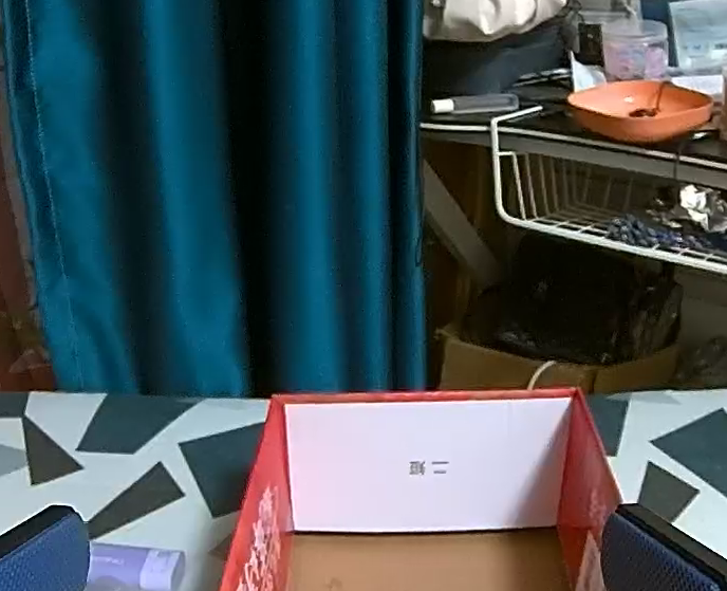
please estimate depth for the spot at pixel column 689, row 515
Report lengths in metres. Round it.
~0.62 metres.

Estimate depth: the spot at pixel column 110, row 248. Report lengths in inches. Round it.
~31 inches.

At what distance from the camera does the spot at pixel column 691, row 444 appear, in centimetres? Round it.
~71 centimetres.

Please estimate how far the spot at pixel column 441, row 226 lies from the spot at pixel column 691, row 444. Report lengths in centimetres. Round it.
~61 centimetres.

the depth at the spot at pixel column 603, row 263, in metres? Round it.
~1.24 metres.

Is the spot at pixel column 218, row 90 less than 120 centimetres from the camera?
Yes.

